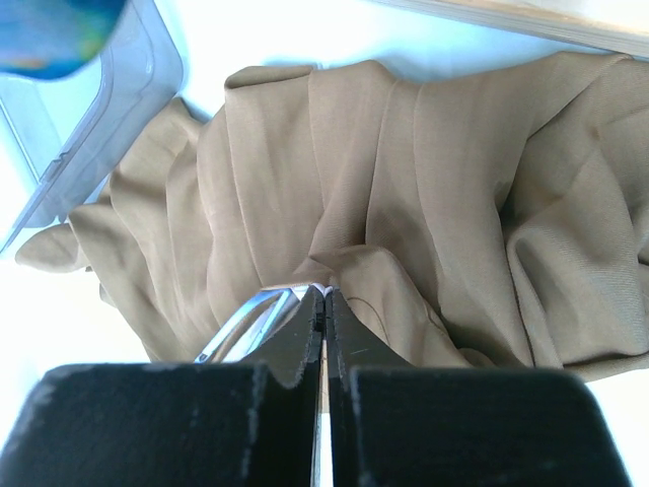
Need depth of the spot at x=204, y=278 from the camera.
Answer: 329mm
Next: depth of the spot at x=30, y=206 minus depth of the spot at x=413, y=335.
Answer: 133mm
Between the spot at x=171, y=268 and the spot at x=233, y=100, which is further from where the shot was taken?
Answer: the spot at x=171, y=268
